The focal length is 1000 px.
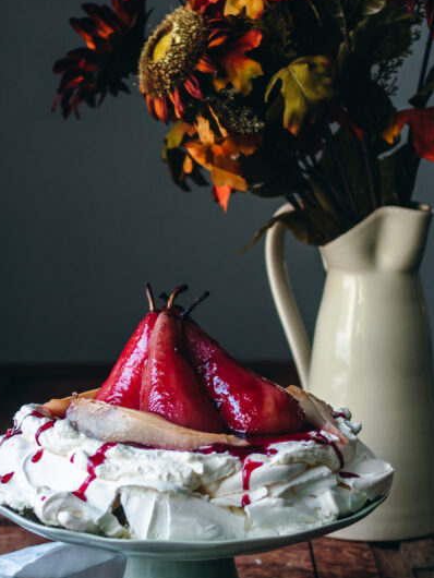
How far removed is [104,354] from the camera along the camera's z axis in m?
1.89

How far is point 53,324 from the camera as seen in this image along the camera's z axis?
1874 mm

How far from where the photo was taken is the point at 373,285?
3.47 ft

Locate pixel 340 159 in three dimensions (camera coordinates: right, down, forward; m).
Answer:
(0.13, -0.13, 1.05)

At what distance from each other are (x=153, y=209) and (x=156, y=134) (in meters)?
0.14

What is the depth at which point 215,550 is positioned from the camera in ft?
2.27

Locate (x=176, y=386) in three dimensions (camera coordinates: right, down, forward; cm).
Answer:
(-3, 8, 77)

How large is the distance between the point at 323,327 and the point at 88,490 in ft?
1.48

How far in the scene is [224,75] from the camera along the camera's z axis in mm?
920

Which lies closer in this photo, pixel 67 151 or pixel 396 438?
pixel 396 438

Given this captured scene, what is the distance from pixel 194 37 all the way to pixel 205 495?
42 cm

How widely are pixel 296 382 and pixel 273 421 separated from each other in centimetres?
84

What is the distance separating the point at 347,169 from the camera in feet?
3.51

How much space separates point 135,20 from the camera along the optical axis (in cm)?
100

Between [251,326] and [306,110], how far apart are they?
99 centimetres

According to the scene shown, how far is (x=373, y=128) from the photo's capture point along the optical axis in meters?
1.01

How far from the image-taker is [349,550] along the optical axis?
1049 millimetres

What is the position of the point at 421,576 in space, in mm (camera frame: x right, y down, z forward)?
(200, 282, 988)

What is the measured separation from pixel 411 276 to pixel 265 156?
203 mm

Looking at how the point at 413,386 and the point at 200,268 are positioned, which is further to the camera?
the point at 200,268

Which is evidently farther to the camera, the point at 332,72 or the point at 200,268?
the point at 200,268
